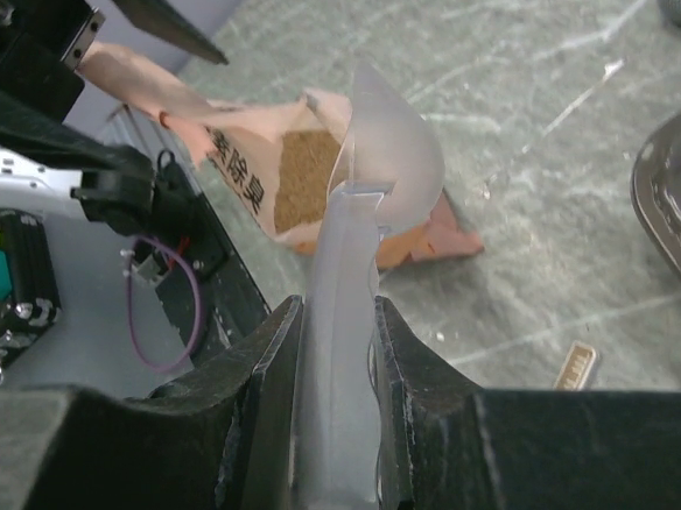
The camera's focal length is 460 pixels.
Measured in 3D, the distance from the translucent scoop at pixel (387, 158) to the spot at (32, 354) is 74 cm.
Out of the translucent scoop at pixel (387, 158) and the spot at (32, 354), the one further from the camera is the spot at (32, 354).
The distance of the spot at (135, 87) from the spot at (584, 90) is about 38 cm.
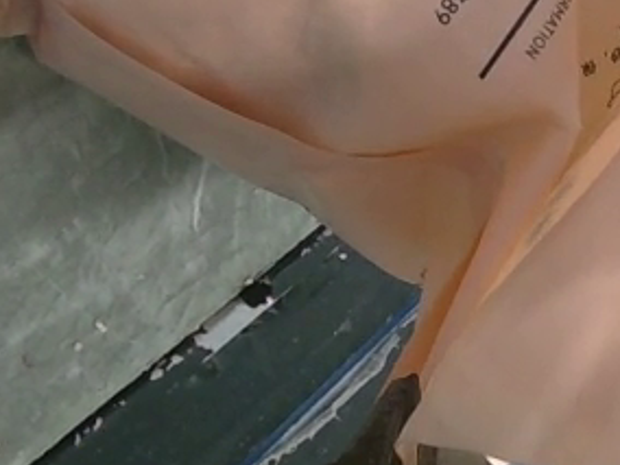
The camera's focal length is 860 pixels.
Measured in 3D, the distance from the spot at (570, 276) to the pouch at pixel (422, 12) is 6 cm.
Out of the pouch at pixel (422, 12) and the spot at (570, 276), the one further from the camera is the pouch at pixel (422, 12).
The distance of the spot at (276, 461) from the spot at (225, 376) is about 5 cm.
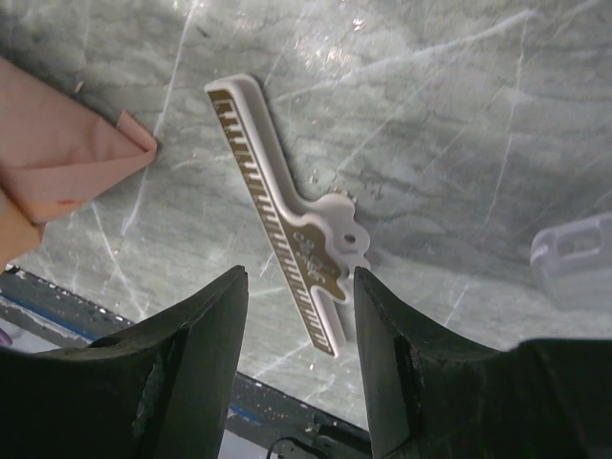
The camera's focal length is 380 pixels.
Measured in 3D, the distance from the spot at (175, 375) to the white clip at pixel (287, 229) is 9 cm.
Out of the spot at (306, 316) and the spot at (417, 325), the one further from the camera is the spot at (306, 316).
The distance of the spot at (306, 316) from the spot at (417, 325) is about 11 cm.
